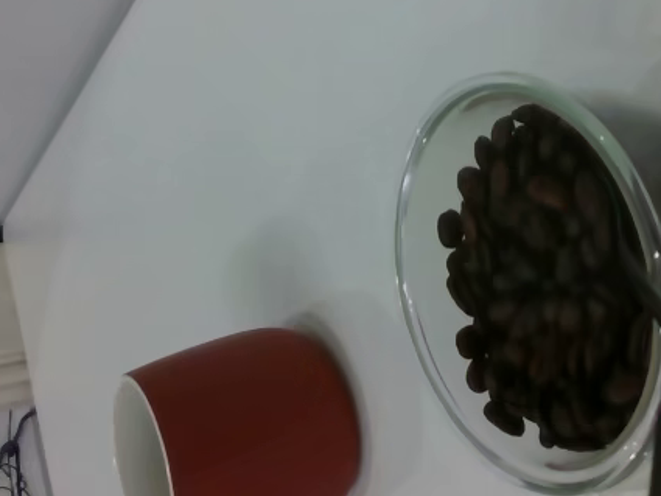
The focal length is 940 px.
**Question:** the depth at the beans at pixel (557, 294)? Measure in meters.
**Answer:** Somewhere near 0.205 m.

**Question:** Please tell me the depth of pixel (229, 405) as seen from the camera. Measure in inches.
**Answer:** Roughly 15.4 in from the viewpoint.

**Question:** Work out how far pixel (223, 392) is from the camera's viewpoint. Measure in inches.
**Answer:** Depth: 15.5 in.

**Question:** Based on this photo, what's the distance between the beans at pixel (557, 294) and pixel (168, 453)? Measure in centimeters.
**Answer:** Just about 21.4 cm.

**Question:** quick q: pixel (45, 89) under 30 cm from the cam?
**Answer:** No.

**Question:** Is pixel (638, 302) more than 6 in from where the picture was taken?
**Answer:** Yes.

